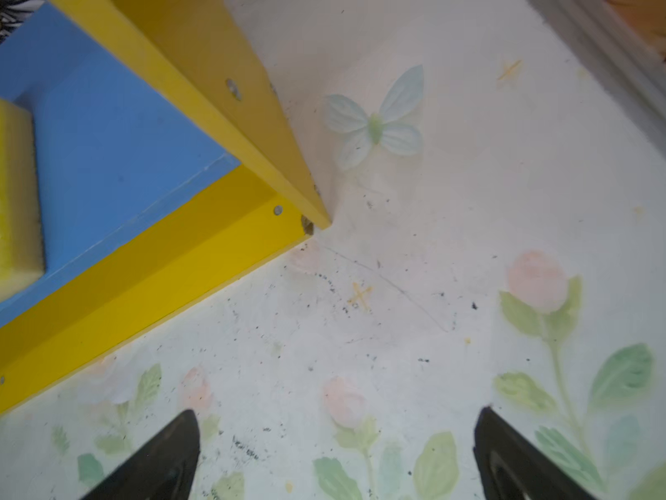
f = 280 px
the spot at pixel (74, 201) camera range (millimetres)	174
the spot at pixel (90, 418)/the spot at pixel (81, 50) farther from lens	spot at pixel (90, 418)
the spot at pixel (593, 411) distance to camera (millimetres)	193
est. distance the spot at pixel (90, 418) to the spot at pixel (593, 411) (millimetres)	495
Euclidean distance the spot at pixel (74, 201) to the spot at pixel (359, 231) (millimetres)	205
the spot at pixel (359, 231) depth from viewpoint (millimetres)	265
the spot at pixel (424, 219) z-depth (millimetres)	250
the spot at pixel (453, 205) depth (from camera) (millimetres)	246
